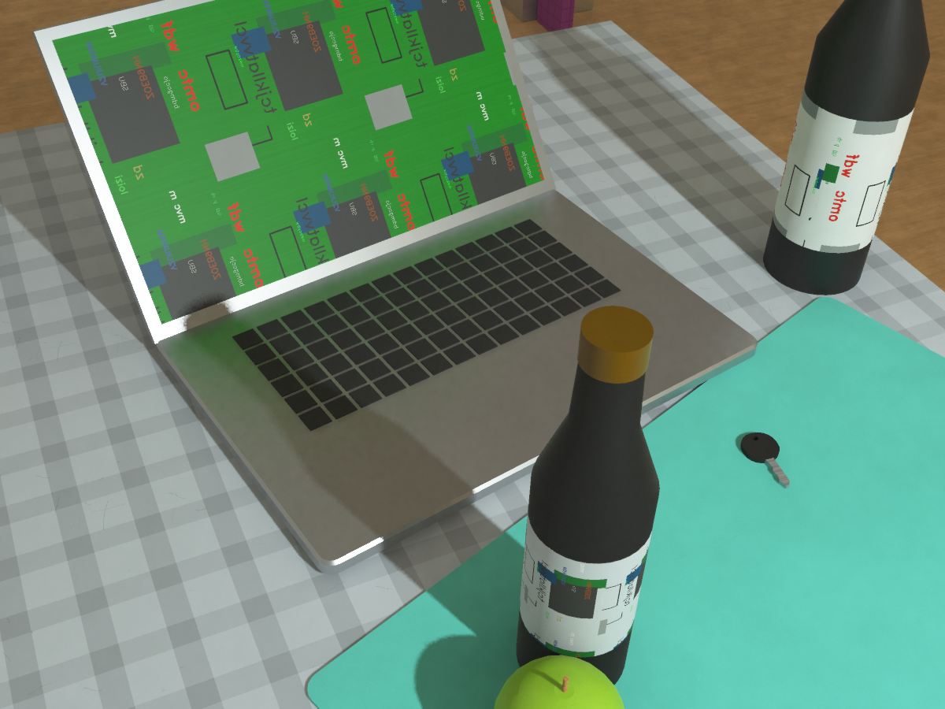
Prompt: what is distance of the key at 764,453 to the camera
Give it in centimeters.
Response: 72.9cm.

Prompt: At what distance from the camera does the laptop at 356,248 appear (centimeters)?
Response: 85.5cm.

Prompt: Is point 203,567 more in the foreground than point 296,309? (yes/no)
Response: Yes.

